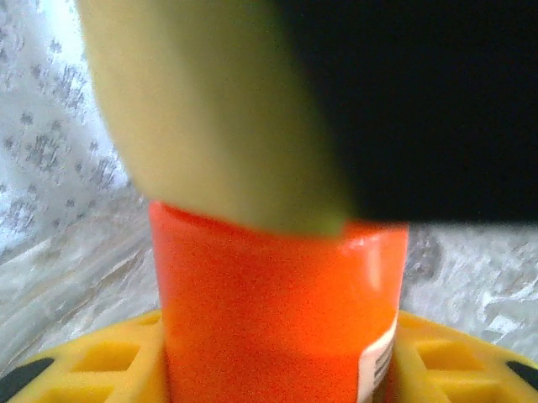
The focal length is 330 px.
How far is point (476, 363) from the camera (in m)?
0.062
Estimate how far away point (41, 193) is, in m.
0.419
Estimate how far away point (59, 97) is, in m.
0.388
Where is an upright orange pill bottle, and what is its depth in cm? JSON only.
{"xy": [276, 311], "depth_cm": 5.0}
